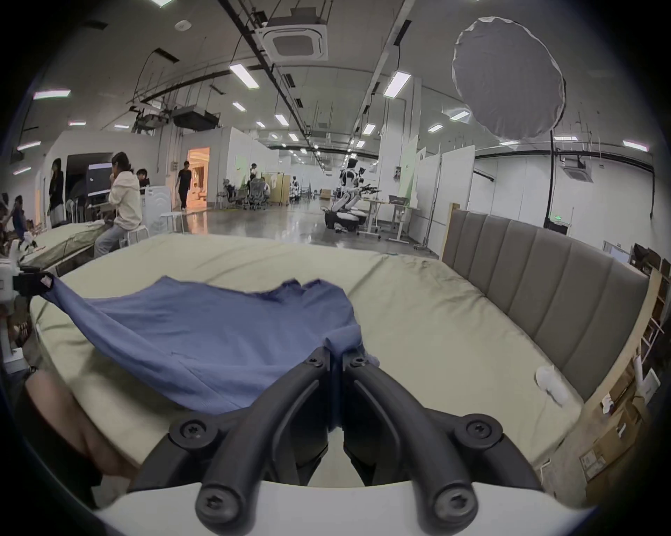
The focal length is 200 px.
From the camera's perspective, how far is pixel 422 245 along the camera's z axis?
346.5 centimetres

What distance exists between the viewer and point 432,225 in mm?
3201

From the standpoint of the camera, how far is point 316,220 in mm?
5257

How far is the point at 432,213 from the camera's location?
3.180 m

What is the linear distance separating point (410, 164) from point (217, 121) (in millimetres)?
6998

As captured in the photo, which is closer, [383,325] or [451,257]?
[383,325]

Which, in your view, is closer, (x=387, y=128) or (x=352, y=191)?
(x=352, y=191)

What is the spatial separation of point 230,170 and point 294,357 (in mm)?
7851

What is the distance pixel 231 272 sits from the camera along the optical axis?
656 mm

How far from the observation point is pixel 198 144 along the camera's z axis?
213.96 inches

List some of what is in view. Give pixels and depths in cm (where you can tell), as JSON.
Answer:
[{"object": "shirt", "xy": [202, 338], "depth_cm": 34.2}, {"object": "grey padded headboard", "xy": [544, 289]}]

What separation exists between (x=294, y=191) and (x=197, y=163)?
428.5 centimetres

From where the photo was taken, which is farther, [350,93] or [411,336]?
[350,93]

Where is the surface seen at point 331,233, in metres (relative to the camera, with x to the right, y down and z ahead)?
(-0.083, -0.707, 3.939)

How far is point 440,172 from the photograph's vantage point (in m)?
2.886

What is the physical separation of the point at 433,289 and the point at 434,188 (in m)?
3.129

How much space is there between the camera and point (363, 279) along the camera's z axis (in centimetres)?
74.7

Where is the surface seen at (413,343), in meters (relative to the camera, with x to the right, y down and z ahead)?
(0.187, 0.178, 0.428)
